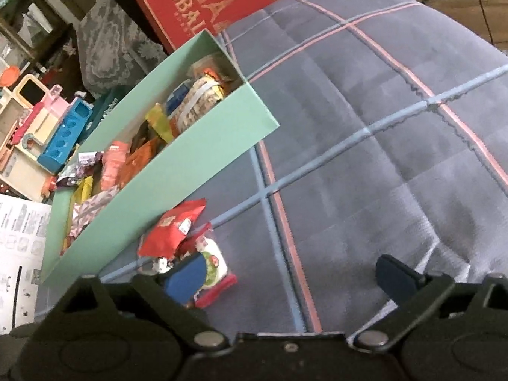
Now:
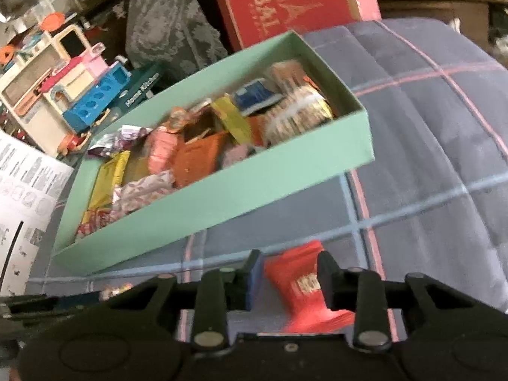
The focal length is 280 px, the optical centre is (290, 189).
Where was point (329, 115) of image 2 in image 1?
[220, 97]
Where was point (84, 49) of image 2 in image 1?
[43, 93]
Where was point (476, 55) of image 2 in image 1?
[391, 0]
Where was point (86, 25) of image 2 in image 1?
[43, 69]
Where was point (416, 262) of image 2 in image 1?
[322, 215]
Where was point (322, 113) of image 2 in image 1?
[214, 97]
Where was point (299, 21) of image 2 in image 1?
[222, 16]
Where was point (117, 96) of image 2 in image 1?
[84, 129]
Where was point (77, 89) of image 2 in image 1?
[46, 132]
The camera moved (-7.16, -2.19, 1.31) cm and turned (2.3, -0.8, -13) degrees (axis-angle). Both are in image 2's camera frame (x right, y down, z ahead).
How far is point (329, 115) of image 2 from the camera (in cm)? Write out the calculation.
In image 1: (220, 97)
Lens distortion: too large to triangulate
Depth ≈ 22.4 cm
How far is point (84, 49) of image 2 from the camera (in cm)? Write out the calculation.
In image 1: (43, 93)
Lens distortion: too large to triangulate
Depth ≈ 74.7 cm
